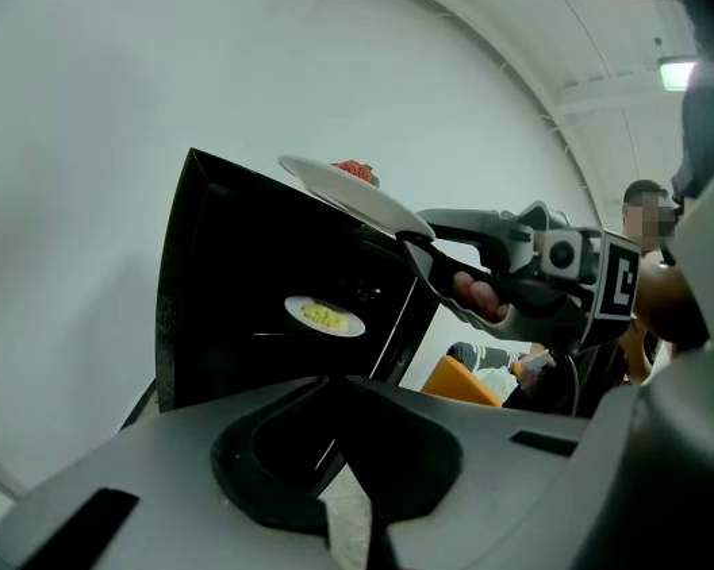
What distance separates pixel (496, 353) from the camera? 1.765 metres
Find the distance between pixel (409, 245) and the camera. 0.160 metres
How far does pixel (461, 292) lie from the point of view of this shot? 0.140 metres
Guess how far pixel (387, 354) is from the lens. 0.421 metres
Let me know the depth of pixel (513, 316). 0.125 metres
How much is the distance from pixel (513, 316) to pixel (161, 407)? 0.341 metres
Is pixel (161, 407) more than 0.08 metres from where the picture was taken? yes
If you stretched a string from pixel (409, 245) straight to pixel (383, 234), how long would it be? 0.130 metres
